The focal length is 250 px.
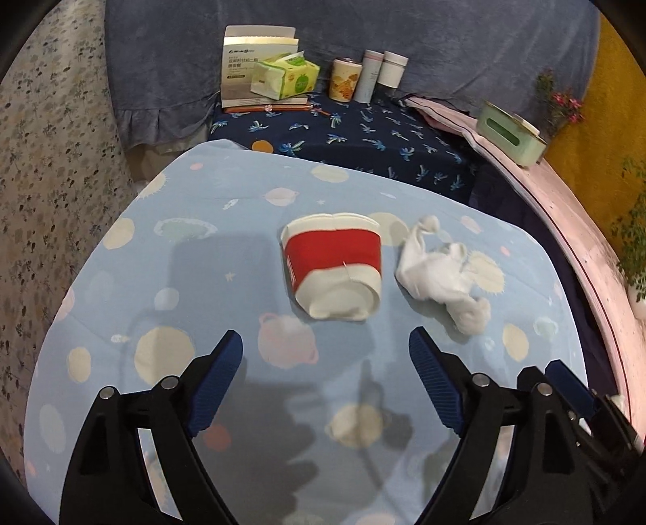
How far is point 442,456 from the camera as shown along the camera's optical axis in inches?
5.02

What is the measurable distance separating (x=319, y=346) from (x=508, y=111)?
1233 millimetres

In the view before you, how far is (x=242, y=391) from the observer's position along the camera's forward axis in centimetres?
14.3

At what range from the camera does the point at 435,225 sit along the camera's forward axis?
21.1cm

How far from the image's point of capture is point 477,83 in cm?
63.9

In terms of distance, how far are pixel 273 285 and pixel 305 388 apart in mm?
87

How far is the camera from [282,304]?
19.0 centimetres

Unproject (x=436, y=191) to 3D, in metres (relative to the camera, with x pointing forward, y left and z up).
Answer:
(0.645, -0.323, 0.204)

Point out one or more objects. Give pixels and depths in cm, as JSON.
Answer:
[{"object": "counter", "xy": [120, 323], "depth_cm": 15.1}, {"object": "crushed red-and-white paper cup", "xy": [332, 268], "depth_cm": 16.6}, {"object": "crumpled white glove", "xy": [439, 275], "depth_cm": 19.8}]

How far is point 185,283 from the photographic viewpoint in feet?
0.613

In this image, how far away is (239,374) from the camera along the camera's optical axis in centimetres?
15.0

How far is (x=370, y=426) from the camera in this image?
14.0 cm

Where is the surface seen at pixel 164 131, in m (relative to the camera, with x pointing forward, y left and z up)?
(0.530, 0.457, 0.374)

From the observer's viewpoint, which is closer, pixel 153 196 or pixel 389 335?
pixel 389 335

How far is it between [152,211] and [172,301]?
0.429 ft

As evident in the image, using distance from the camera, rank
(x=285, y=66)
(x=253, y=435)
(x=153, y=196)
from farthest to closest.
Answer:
(x=285, y=66) → (x=153, y=196) → (x=253, y=435)

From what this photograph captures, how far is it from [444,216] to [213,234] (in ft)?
0.918

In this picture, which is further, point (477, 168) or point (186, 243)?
point (477, 168)
